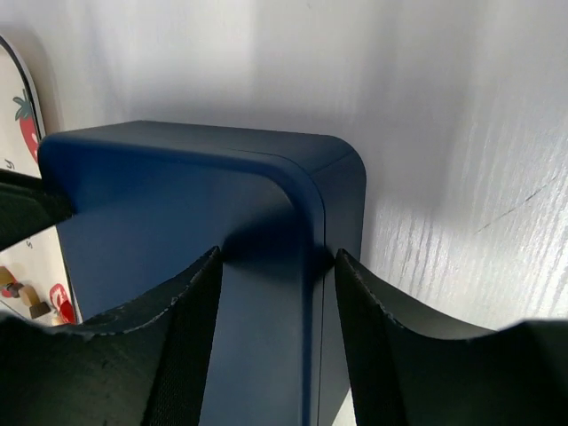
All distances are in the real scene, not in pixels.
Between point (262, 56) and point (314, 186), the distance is 91 mm.
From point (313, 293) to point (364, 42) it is 111 mm.
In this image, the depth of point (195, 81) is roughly 205 mm.
